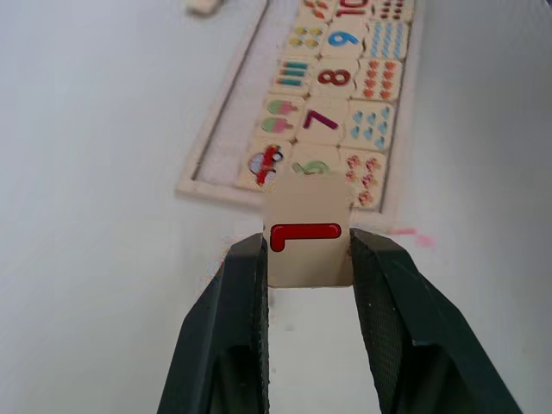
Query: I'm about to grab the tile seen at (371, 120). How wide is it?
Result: Around 1in.
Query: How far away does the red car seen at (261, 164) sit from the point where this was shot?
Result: Around 8in.
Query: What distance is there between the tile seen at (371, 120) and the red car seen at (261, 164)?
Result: Around 3in.
